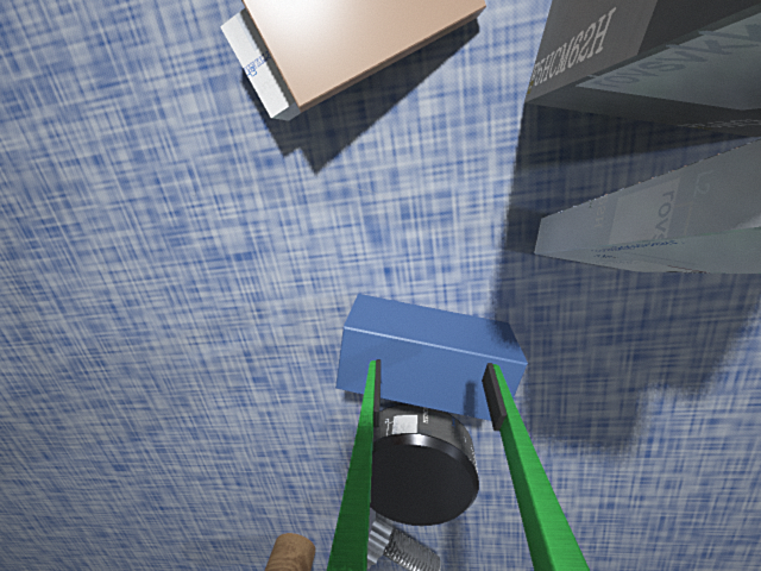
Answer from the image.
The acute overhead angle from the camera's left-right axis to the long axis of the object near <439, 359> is 9 degrees.
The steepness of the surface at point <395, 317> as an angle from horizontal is 90 degrees.
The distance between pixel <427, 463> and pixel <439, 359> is 84 millimeters.
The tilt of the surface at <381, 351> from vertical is 90 degrees.
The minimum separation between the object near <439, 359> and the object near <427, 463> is 32 millimeters.
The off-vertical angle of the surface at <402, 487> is 90 degrees.
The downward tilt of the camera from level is 66 degrees.
